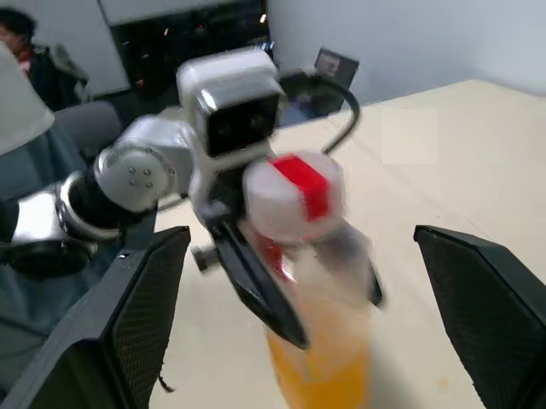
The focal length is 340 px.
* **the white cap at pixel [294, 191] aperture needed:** 3.9 centimetres
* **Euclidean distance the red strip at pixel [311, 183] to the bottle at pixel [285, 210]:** 1.4 centimetres
